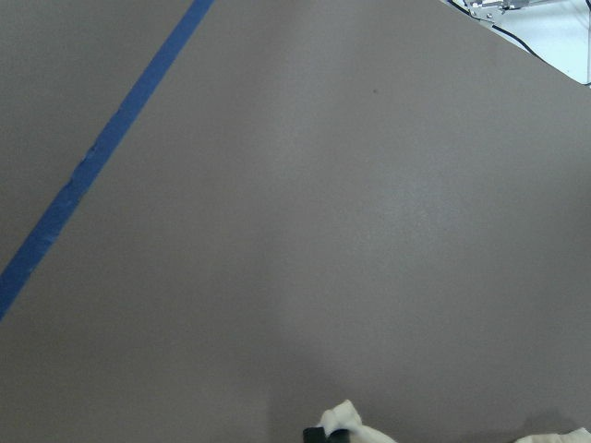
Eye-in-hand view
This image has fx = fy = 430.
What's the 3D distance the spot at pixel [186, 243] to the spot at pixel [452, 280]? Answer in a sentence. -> I get 15.0 cm.
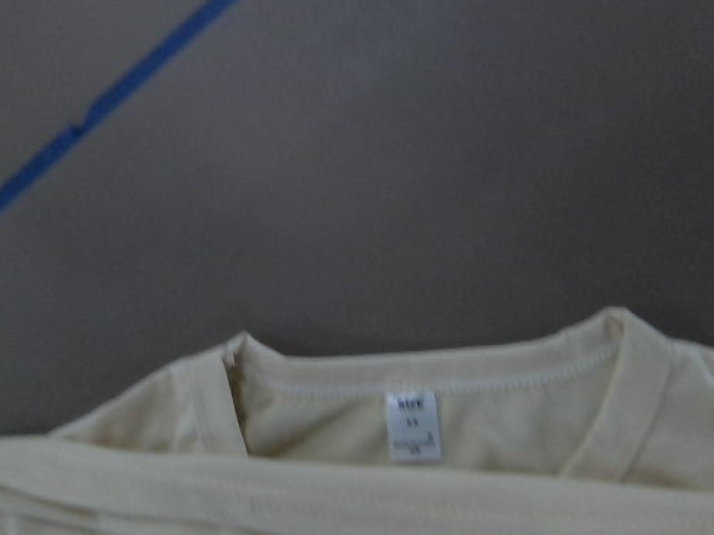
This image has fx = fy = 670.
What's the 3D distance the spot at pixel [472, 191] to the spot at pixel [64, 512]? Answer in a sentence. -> I get 22.5 cm.
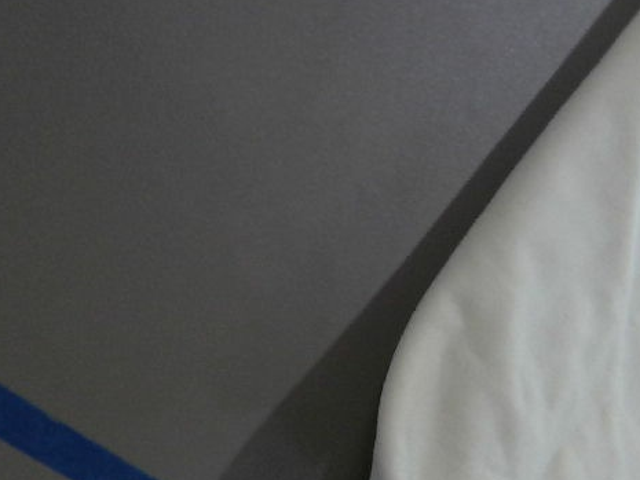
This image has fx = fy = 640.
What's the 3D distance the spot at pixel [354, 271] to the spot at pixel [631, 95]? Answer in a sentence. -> I get 11.2 cm.
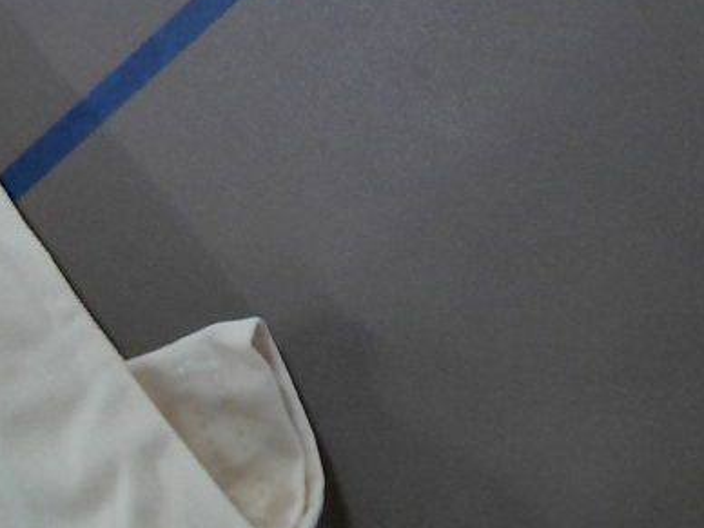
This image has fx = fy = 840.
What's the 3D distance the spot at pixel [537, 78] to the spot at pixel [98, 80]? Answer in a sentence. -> I get 11.4 cm.
